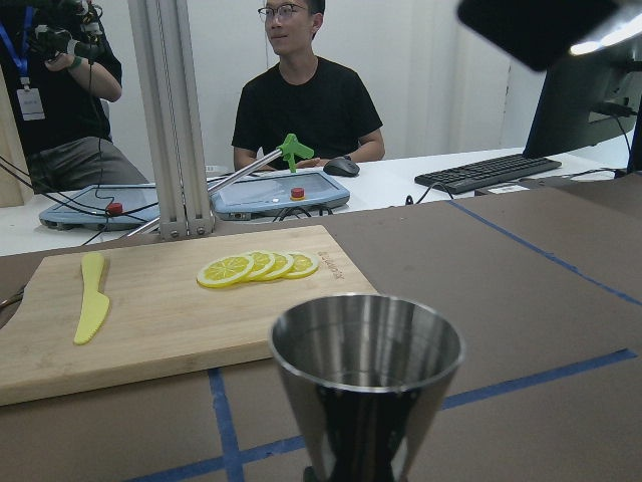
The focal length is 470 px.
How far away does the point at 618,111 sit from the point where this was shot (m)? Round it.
Around 0.96m.

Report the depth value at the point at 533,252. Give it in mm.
Around 561mm.

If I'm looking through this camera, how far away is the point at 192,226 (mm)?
Around 601mm.

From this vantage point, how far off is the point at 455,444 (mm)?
Around 295mm.

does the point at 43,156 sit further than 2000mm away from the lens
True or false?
False.

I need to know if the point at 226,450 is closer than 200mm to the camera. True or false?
False.

